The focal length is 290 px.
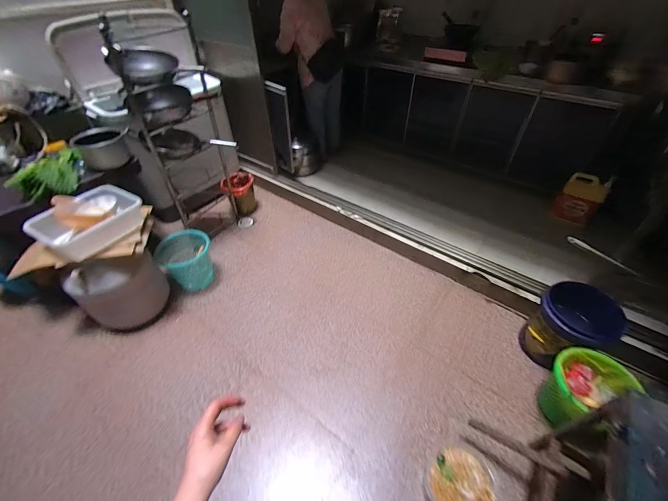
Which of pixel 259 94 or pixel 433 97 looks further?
pixel 433 97

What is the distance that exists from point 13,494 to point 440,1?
3.506 metres

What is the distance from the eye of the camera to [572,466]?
101.4 cm

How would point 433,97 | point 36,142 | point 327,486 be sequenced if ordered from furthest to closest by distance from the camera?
point 433,97 → point 36,142 → point 327,486

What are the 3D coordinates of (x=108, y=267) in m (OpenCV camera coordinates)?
(-0.994, 0.073, 1.294)

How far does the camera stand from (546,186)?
1.971m

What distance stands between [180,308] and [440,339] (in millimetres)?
1377

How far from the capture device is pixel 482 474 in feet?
3.546

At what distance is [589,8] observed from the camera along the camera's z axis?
1748mm

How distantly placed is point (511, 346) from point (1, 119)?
108.83 inches

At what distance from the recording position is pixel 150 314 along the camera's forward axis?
1544mm

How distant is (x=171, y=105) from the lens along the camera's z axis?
1.529 meters

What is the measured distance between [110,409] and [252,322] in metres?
0.687

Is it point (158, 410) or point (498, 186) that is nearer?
point (158, 410)

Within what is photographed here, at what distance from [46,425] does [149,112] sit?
148.0 centimetres

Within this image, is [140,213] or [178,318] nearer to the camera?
[140,213]

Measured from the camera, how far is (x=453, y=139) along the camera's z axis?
7.163 feet

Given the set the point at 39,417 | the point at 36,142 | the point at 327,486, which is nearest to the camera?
the point at 327,486

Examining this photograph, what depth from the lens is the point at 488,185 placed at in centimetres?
224.2

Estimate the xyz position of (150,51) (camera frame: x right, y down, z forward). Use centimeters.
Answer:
(-86.7, -94.4, 138.9)

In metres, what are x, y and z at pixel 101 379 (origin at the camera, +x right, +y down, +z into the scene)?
(-1.082, 0.604, 1.370)

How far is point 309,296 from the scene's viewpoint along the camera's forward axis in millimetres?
1666

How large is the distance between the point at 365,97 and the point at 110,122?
1.669m
